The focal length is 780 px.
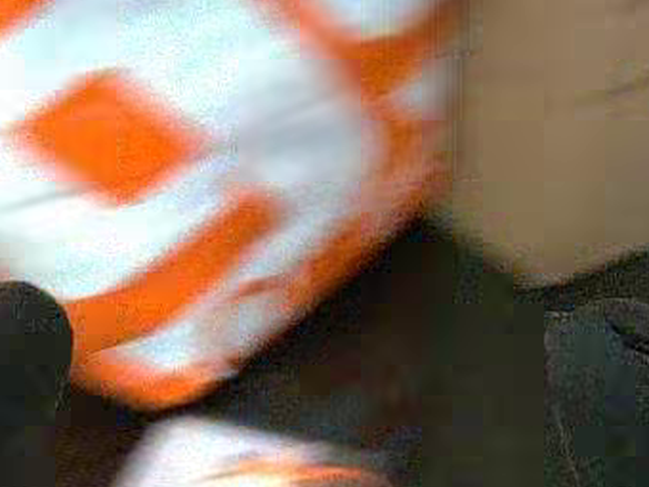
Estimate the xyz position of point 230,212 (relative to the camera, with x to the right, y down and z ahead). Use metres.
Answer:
(-0.045, -0.014, 0.367)

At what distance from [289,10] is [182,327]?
157 mm

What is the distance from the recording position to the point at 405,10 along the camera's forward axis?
1.316 ft

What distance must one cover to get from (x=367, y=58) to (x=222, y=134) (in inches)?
3.56

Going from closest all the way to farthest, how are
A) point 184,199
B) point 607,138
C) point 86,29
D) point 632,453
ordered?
point 632,453
point 86,29
point 184,199
point 607,138

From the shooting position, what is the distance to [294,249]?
16.07 inches

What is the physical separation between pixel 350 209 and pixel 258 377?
0.340ft

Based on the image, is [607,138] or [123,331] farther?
[607,138]

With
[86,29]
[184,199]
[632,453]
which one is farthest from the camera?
[184,199]

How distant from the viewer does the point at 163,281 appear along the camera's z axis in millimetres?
360

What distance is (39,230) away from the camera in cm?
32.3

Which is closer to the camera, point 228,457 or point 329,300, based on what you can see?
point 228,457

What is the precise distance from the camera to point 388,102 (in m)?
0.418

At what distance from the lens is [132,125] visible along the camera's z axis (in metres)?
0.321

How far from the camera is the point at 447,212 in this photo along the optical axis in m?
0.486

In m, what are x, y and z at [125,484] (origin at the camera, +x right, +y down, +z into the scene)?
(-0.094, 0.114, 0.356)

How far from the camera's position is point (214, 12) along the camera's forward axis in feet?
1.065

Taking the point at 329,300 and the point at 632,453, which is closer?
the point at 632,453

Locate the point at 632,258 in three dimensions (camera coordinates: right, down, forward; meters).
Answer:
(0.182, 0.010, 0.485)

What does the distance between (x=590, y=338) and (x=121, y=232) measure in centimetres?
27.4

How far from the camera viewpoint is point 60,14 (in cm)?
29.1

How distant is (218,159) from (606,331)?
0.279 metres

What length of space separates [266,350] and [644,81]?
0.785 ft
